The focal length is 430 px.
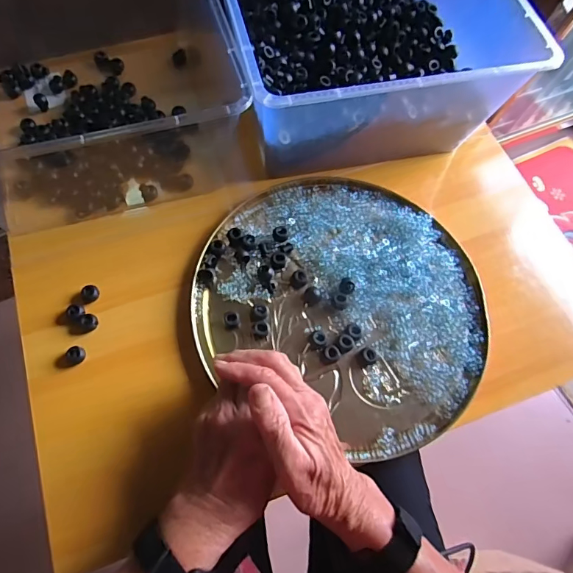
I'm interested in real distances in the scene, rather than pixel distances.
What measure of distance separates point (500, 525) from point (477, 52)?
0.843 metres

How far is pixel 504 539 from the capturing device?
2.865 feet

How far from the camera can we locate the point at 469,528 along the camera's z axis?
0.888 m

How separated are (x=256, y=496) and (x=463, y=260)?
0.323 m

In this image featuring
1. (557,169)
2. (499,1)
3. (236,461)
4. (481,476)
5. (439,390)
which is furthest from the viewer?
(557,169)

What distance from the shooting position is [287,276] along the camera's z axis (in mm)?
458

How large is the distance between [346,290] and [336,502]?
0.655 feet

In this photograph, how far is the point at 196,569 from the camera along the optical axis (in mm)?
299

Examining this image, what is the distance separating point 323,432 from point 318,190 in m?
0.282

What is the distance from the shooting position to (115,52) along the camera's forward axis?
21.12 inches

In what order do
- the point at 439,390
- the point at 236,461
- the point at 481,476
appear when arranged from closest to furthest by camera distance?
the point at 236,461
the point at 439,390
the point at 481,476

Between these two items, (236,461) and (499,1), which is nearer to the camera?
(236,461)

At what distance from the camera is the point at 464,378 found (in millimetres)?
435

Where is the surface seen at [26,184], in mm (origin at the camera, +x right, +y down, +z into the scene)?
(-290, -114, 447)

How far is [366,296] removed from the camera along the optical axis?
1.472 feet

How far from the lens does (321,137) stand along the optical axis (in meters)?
0.456

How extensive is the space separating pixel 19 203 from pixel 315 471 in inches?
16.24

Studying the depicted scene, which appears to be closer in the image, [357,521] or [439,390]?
[357,521]

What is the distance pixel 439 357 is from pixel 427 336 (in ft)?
0.076

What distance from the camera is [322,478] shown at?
309 mm

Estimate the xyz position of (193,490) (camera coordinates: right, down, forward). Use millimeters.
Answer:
(-72, 154, 323)

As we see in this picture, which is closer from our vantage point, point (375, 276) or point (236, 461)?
point (236, 461)

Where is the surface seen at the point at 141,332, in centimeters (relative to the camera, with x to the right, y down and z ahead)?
(-14.7, 4.5, 41.8)
